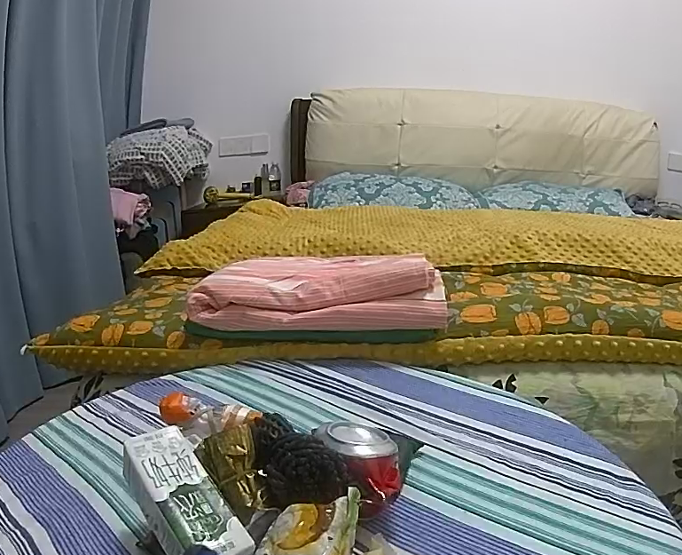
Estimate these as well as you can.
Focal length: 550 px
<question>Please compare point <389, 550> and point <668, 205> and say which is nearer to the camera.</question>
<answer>Point <389, 550>.</answer>
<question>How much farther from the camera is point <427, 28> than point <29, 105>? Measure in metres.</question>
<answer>0.82 m.</answer>
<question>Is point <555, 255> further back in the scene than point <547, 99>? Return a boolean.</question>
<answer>False</answer>
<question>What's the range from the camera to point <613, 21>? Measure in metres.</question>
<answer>2.33 m.</answer>
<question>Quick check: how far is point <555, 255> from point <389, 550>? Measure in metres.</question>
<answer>0.90 m.</answer>
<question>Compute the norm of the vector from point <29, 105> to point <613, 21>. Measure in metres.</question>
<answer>2.58 m.</answer>
